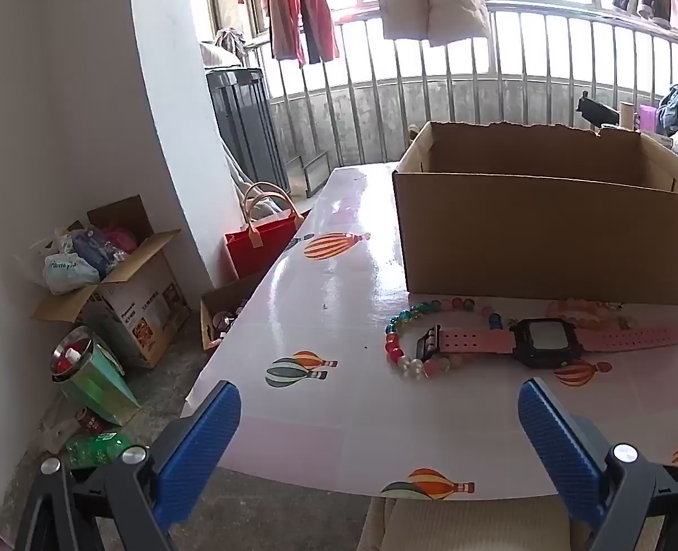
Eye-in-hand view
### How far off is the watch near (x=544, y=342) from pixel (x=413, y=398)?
approx. 0.099m

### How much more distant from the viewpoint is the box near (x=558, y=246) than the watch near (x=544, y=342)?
approx. 0.037m

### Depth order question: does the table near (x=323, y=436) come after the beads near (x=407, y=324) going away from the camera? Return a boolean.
false

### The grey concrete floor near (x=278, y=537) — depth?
approx. 0.521m

